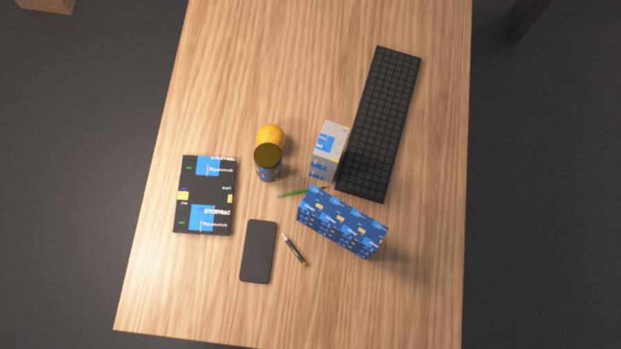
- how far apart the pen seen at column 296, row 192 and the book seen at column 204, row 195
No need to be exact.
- 23 centimeters
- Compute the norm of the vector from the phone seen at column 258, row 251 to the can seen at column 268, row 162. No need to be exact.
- 22 centimeters
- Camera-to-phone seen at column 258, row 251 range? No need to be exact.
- 119 centimeters
